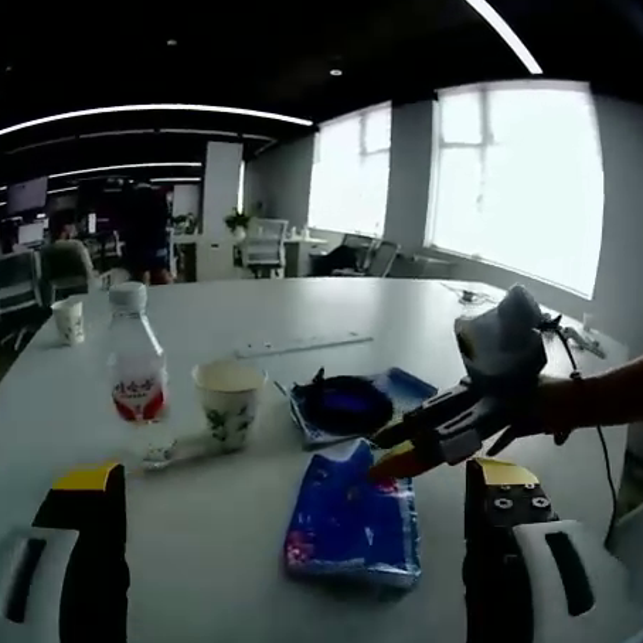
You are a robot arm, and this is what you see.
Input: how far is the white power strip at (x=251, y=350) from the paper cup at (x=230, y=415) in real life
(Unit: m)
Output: 0.260 metres.
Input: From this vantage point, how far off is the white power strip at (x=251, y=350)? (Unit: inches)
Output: 20.9 inches.
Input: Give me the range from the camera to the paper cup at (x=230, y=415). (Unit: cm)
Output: 27.5 centimetres.
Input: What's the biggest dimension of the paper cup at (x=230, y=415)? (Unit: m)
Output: 0.083 metres.
